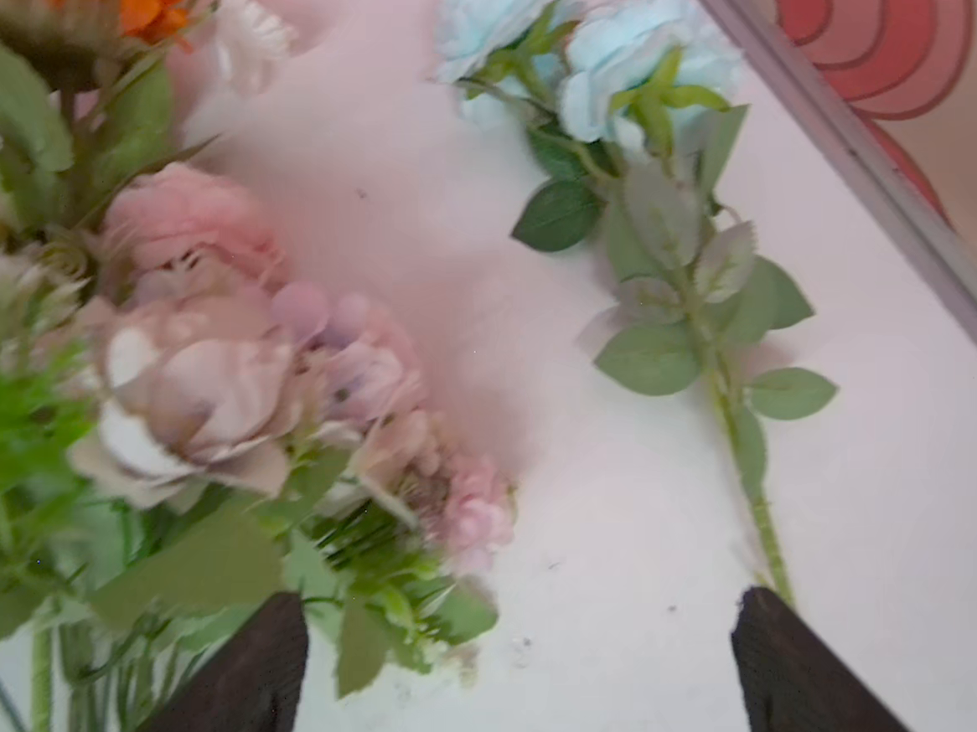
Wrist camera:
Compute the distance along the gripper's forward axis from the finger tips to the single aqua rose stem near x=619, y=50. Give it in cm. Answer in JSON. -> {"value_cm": 19.2}
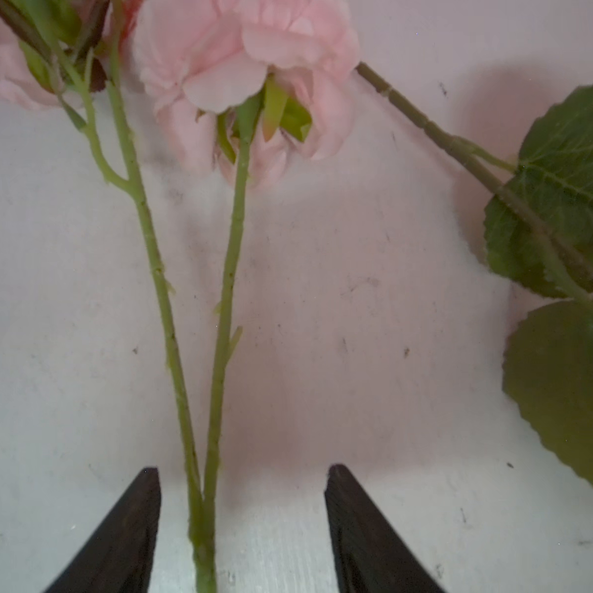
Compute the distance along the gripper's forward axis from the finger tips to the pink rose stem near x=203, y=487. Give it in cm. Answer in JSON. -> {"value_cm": 1.9}
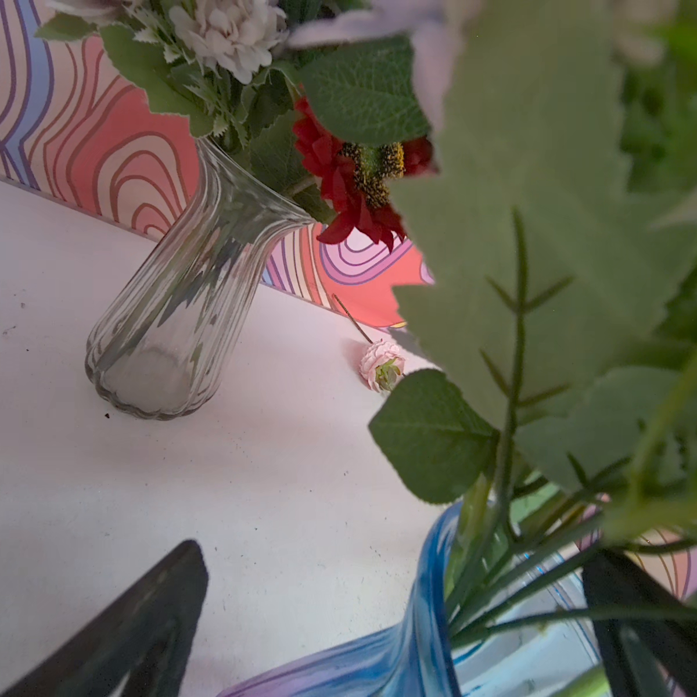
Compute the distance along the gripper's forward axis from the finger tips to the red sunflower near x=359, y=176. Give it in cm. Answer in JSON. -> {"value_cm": 14.6}
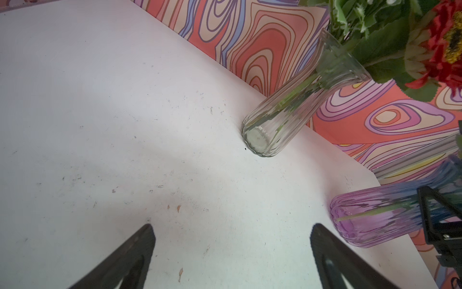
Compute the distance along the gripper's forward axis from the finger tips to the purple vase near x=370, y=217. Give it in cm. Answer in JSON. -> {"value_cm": 15.9}
